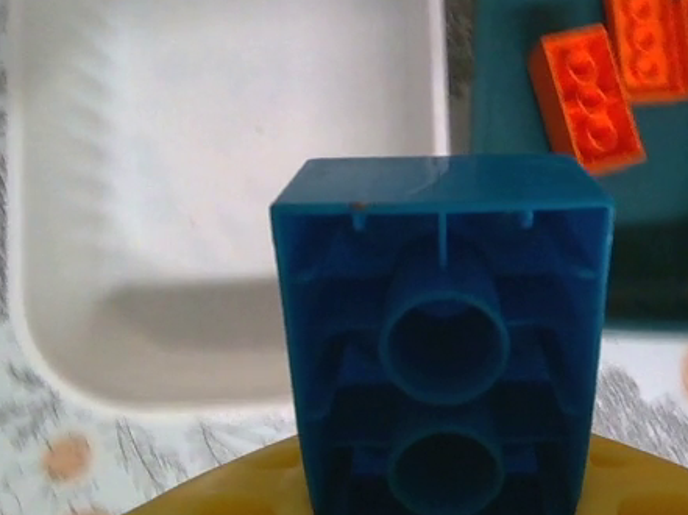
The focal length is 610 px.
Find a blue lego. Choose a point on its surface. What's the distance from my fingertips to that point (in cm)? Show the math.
Where the fingertips would meet: at (444, 462), depth ≈ 9.4 cm
Blue lego: at (443, 281), depth ≈ 6.1 cm
Ahead = object depth - fingertip depth = 6.1 - 9.4 = -3.3 cm
Right of the fingertips ≈ -0.1 cm
Down from the fingertips ≈ -3.0 cm
Distance = √(ahead² + right² + down²) = √((-3.3)² + (-0.1)² + (-3.0)²) = 4.5 cm
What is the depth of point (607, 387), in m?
0.309
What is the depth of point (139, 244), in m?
0.285
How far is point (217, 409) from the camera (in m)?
0.225
